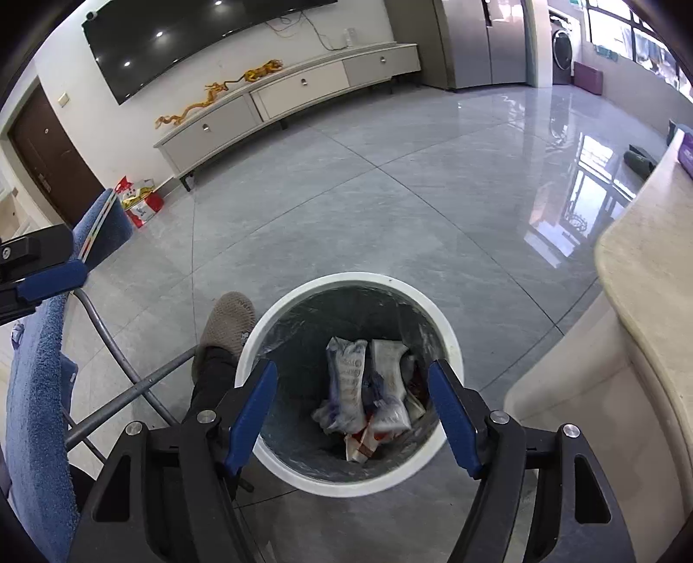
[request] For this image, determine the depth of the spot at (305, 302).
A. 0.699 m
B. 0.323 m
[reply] B
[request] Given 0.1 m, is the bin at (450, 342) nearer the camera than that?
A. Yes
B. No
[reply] B
